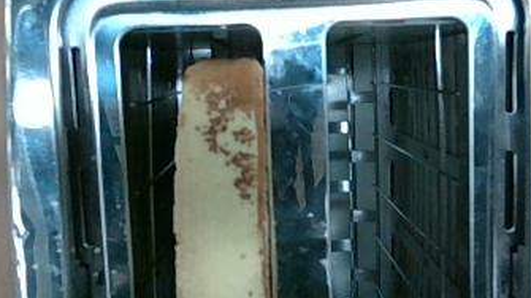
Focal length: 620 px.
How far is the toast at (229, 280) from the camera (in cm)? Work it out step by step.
Real size ≈ 1.9 cm
Edge pixels: (175, 282), (270, 280)
Size in the image = √((270 - 175)² + (282 - 280)²) = 95 px
Distance from the camera = focal length × real size / size in the image = 620 × 1.9 / 95 = 12.4 cm
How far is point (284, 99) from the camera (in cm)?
15.8
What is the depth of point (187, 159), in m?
0.128
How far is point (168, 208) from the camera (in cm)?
18.1
